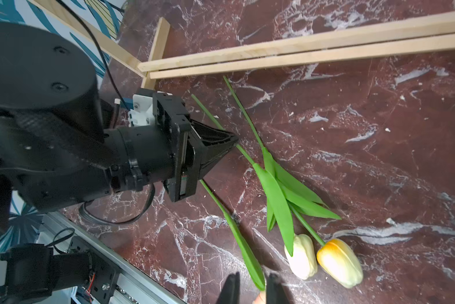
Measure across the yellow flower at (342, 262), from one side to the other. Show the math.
Real size ≈ 3.3 cm
Edges: (329, 274), (354, 253)
Size in pixels = √((354 − 329)² + (274 − 253)²) = 33 px
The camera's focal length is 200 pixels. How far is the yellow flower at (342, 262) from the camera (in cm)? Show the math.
Depth = focal length × real size ÷ size in pixels = 200 × 3.3 ÷ 33 = 20.0 cm
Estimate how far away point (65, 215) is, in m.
0.544
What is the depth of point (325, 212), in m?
0.240
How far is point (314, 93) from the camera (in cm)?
28.9
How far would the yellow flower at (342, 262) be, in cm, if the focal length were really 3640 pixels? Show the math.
Depth = focal length × real size ÷ size in pixels = 3640 × 3.3 ÷ 33 = 364.0 cm
